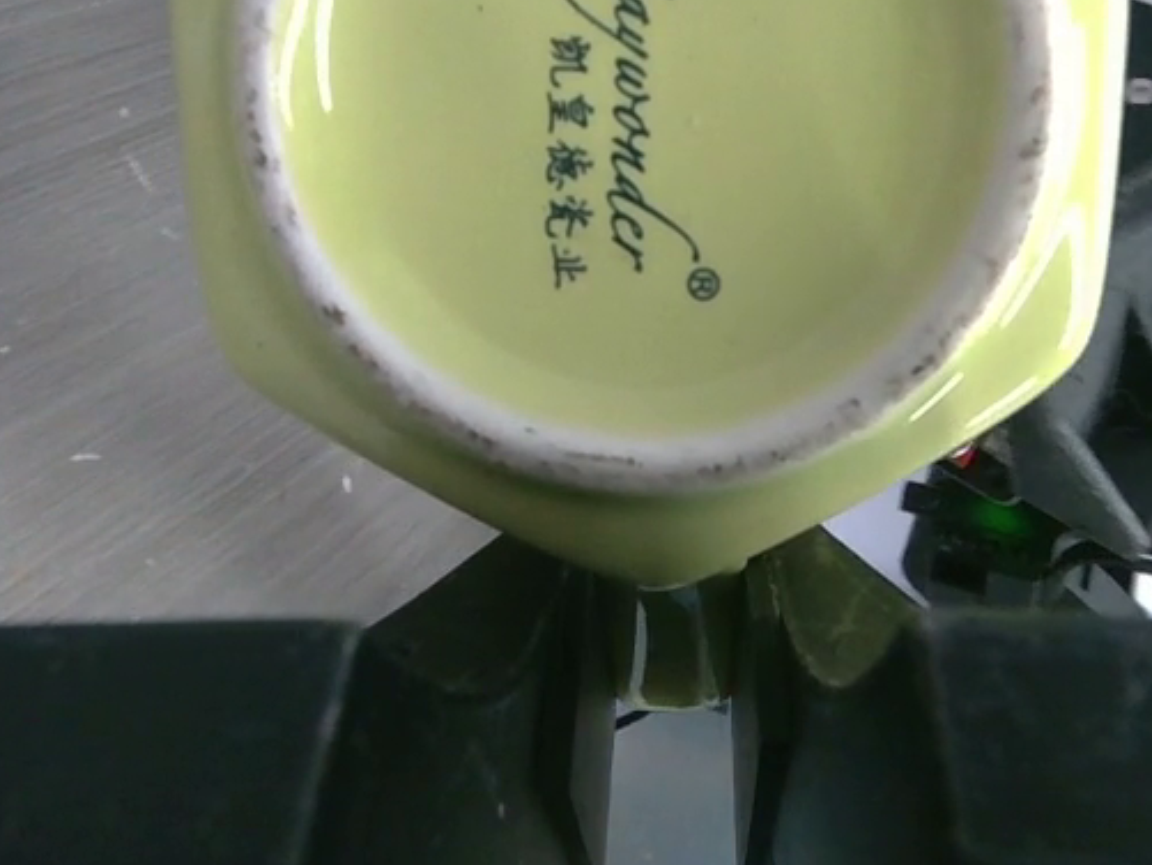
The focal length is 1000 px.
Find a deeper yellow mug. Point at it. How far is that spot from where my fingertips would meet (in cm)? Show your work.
Where the fingertips would meet: pixel (668, 457), depth ≈ 14.9 cm
Deeper yellow mug: pixel (654, 44), depth ≈ 7.7 cm
Forward = object depth - fingertip depth = 7.7 - 14.9 = -7.2 cm
Right of the fingertips ≈ 0.0 cm
Down from the fingertips ≈ -4.1 cm
Total distance = √(forward² + right² + down²) = √((-7.2)² + 0.0² + (-4.1)²) = 8.3 cm
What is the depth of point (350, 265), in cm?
7.7
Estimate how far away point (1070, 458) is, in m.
0.15
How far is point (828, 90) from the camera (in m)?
0.08
